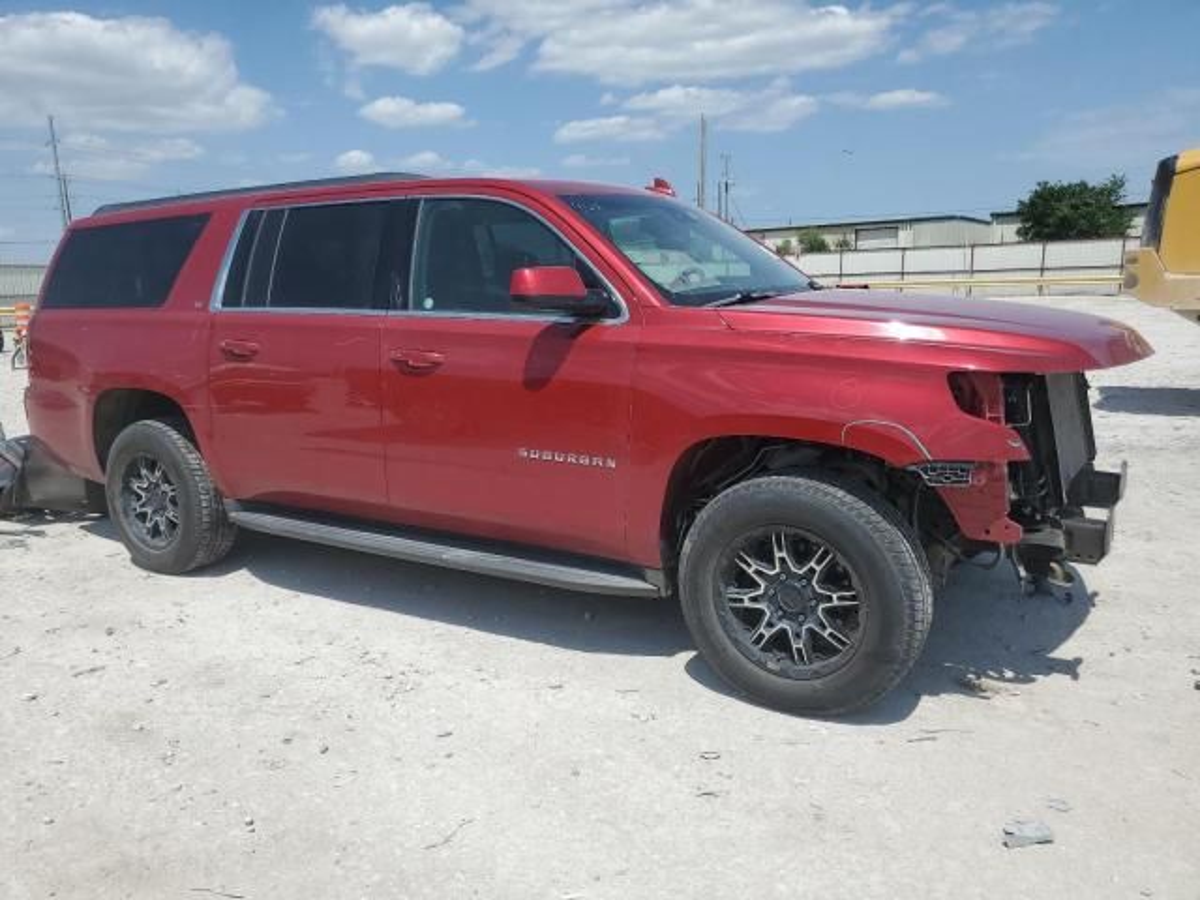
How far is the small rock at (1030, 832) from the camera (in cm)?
297.9
